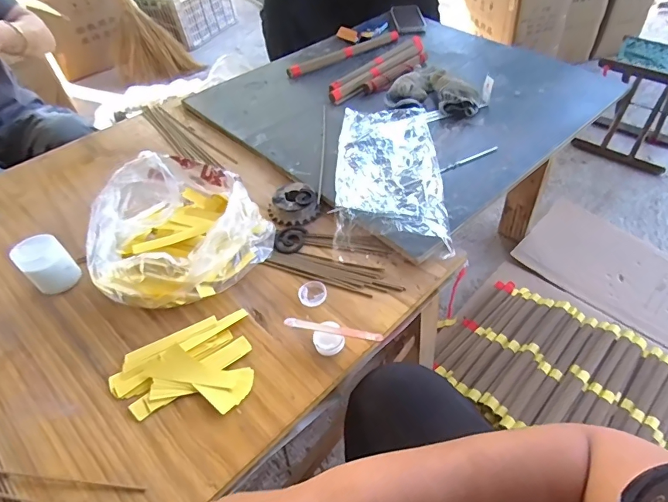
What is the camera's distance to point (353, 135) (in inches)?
30.31

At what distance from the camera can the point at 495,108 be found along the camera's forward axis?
2.722ft

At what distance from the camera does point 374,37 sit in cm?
108.3

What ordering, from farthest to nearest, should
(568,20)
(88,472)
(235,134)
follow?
(568,20) > (235,134) > (88,472)

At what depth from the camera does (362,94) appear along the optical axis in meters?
0.910

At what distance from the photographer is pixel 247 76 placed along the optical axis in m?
1.011

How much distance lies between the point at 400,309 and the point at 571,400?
1.403ft

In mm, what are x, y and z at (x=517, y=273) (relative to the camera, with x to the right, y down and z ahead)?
(481, 59, 1073)

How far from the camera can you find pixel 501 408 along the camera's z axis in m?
0.750

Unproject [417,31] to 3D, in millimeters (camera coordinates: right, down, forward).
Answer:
(218, -565, 1083)

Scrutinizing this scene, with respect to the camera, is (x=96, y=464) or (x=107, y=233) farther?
(x=107, y=233)

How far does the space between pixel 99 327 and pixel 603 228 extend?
1.179 metres

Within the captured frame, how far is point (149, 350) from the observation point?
54.6 cm

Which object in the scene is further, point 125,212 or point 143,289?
point 125,212

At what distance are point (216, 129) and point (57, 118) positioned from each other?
1.078 ft

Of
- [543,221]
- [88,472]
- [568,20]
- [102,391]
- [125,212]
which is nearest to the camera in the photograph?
[88,472]

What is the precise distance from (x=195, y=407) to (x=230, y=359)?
6.3cm

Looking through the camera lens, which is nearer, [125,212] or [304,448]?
[125,212]

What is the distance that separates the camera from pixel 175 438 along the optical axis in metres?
0.478

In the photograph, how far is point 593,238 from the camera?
108.5 cm

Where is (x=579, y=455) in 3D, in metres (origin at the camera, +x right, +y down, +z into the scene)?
(0.162, 0.135, 0.266)

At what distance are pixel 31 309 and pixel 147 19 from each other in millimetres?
1762

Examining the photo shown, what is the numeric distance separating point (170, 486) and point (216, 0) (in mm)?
2336
